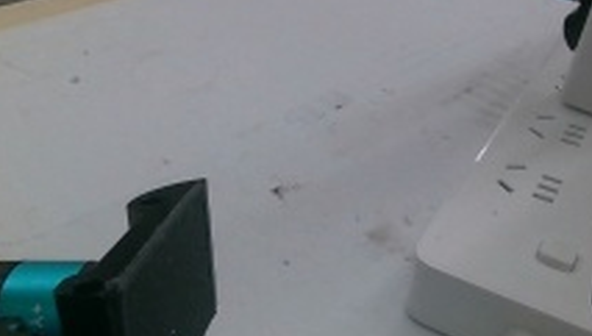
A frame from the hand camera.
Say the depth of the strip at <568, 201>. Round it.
8 inches.
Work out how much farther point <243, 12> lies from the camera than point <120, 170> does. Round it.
5 inches.
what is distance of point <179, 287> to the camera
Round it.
4 inches.
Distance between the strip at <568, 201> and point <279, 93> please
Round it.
7 inches.
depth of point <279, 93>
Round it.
13 inches.
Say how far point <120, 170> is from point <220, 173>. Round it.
2 inches.
